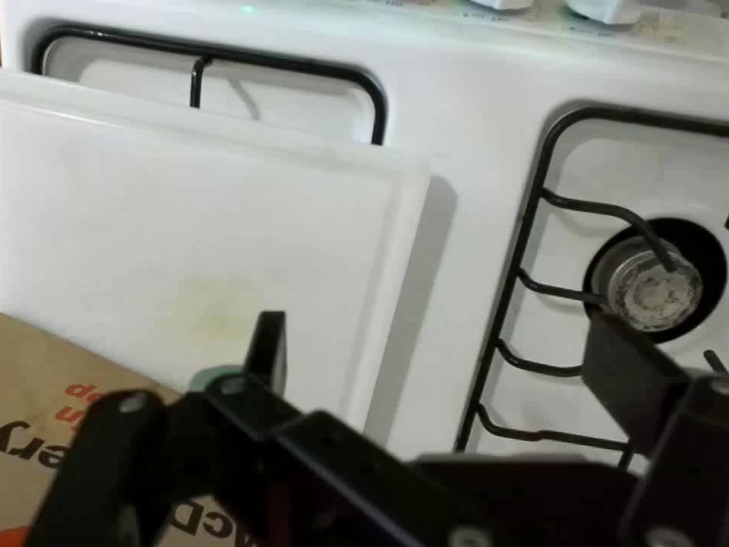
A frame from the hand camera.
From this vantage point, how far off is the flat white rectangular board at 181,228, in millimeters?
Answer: The camera is 363 millimeters from the flat white rectangular board at 181,228.
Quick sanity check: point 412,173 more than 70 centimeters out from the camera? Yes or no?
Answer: no
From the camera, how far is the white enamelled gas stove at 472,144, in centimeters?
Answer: Depth: 38.8 centimeters.
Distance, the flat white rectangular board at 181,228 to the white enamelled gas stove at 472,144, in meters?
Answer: About 0.205 meters apart.
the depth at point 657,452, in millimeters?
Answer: Maybe 94 millimeters.
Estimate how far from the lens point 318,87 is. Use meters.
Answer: Roughly 0.376 meters.
